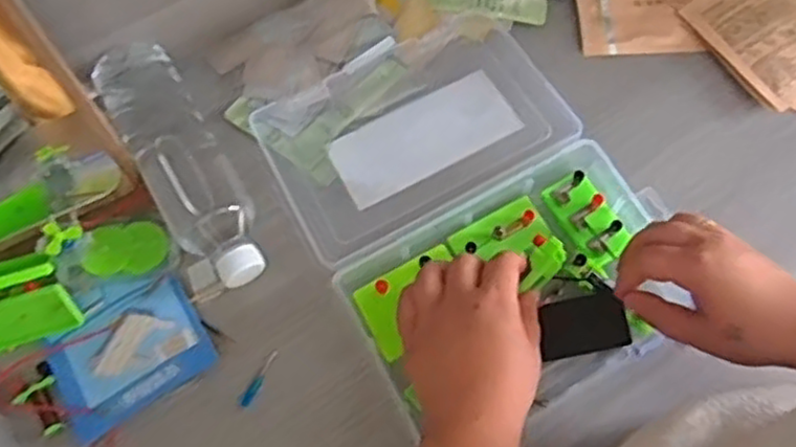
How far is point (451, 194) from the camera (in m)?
0.55
